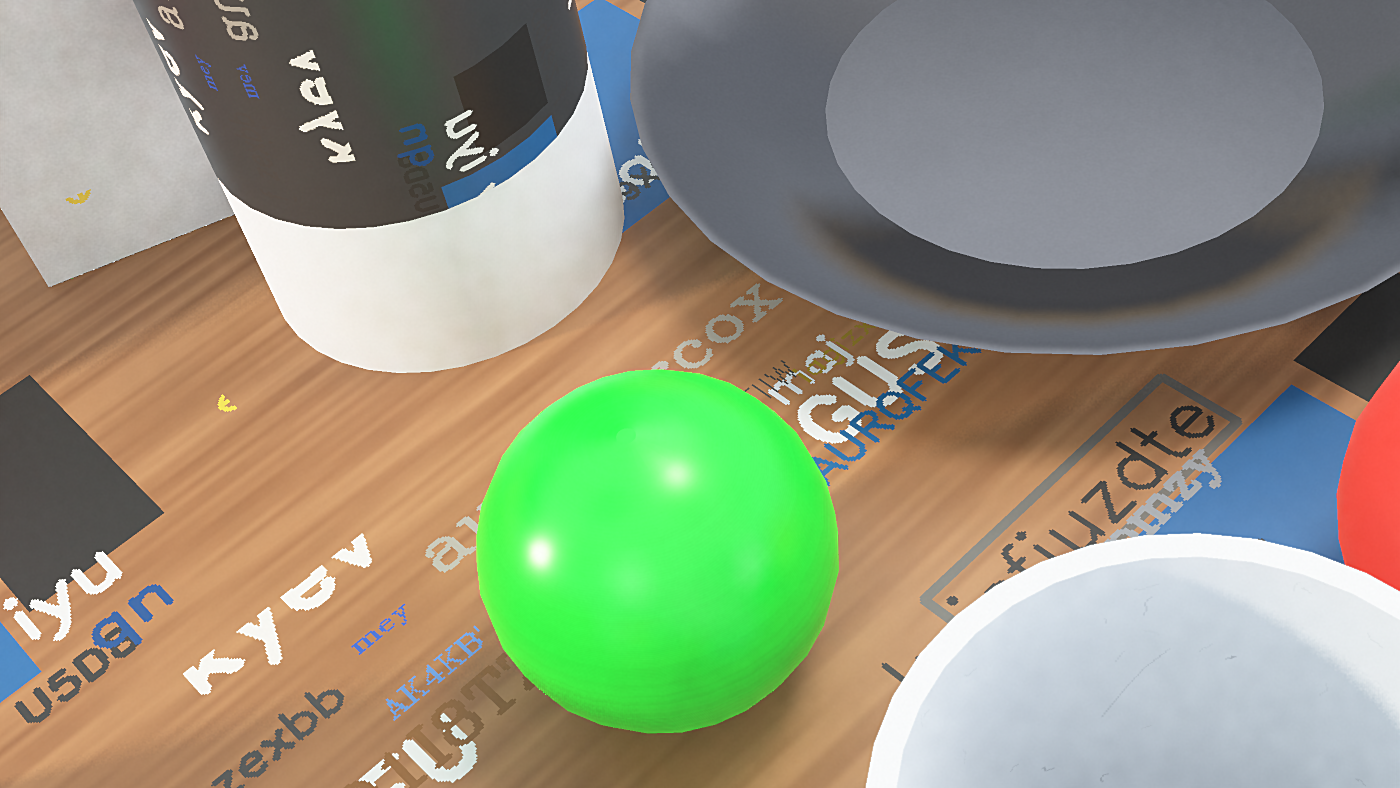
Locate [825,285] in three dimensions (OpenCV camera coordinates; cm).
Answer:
(2.3, -2.0, 32.0)

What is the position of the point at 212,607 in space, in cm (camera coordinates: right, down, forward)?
(-8.8, 3.9, 32.0)

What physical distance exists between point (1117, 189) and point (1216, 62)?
43mm

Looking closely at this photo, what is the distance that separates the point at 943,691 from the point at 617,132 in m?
0.23

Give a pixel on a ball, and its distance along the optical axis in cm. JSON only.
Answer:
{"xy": [657, 551], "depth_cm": 25.0}

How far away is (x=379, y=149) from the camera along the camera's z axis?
1.005 feet

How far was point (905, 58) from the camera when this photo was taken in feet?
1.26

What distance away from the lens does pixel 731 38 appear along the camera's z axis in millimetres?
381

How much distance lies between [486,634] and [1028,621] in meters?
0.14

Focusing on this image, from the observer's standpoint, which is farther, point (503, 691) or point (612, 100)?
point (612, 100)

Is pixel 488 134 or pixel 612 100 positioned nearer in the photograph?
pixel 488 134

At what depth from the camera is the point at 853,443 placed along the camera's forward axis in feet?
1.06

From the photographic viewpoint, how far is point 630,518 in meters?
0.25

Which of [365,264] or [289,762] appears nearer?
[289,762]

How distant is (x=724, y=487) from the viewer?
0.25 metres

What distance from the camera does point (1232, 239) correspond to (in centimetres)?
33.4

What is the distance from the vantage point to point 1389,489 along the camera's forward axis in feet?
0.81

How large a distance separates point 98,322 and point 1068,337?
0.666ft
